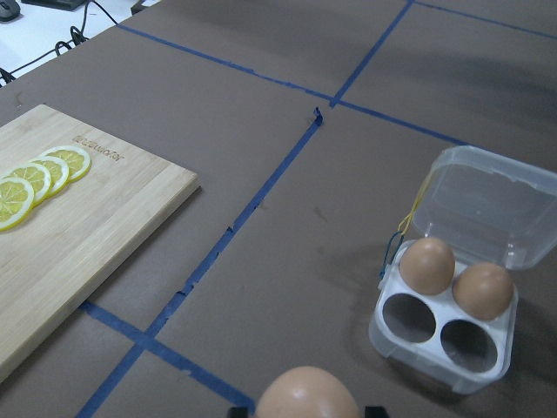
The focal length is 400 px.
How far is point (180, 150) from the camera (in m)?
0.48
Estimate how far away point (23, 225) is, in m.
0.38
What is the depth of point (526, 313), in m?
0.36
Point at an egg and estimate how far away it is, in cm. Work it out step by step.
Position in the image: (306, 392)
Opposite edges: (264, 391), (349, 391)
Size in the image = 349 − 264 = 85 px
Real size ≈ 3.3 cm
Depth = focal length × real size / size in the image = 400 × 3.3 / 85 = 15.5 cm
